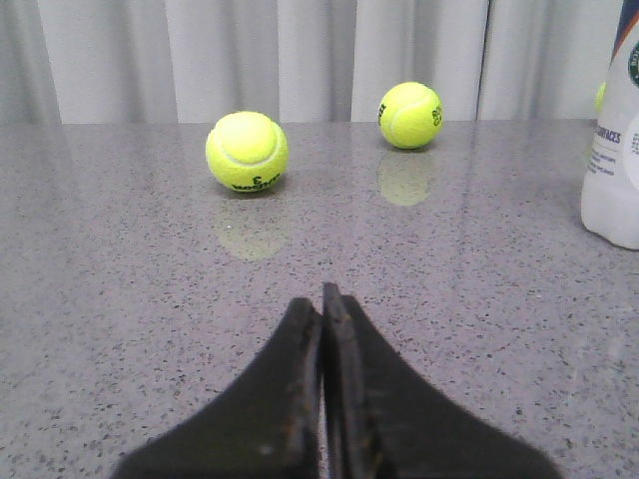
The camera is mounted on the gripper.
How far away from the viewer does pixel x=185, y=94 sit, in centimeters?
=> About 63.9 cm.
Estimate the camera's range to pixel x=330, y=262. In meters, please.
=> About 0.312 m.
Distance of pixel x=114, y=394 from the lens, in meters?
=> About 0.213 m.
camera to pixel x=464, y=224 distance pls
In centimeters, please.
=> About 36.0 cm.
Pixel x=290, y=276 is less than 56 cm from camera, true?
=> Yes.
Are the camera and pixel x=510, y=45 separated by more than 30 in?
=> No.
